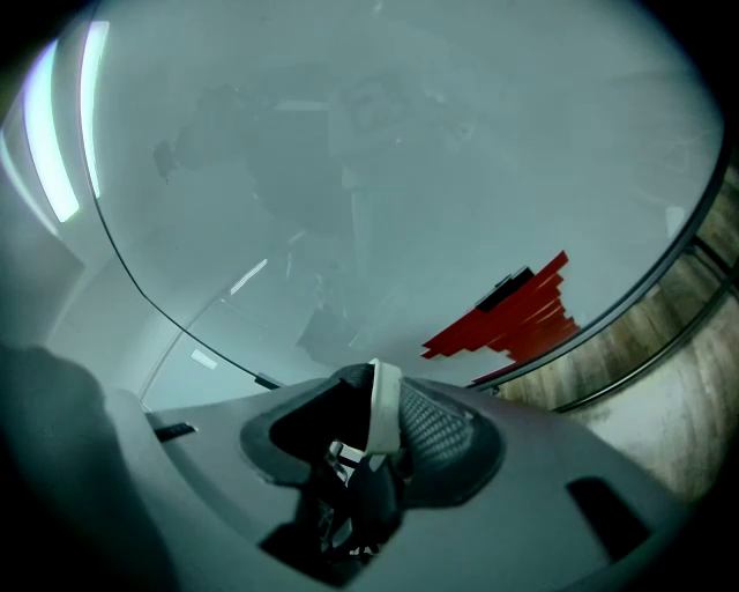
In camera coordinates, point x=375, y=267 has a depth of 80 millimeters.
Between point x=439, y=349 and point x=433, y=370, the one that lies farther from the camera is point x=433, y=370.
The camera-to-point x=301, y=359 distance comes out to 193 millimeters.
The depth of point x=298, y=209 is 66 millimeters.
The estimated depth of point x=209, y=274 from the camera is 115 millimeters.
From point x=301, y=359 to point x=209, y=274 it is 134 millimeters.
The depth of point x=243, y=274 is 105 millimeters.
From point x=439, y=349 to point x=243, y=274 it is 149 millimeters.
